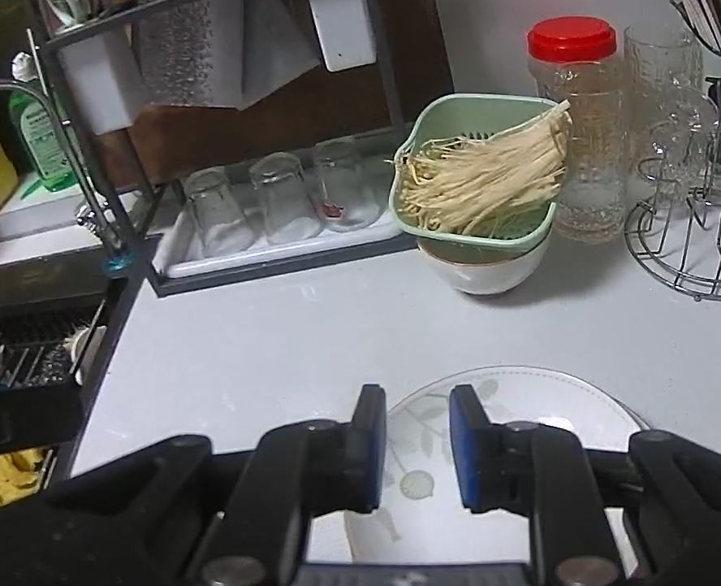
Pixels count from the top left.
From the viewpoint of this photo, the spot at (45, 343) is 732 millimetres away.
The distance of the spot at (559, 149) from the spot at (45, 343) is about 677 millimetres.
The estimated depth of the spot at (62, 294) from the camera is 682 millimetres.
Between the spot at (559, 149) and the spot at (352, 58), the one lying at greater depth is the spot at (352, 58).
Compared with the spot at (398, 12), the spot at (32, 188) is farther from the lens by 300 millimetres.
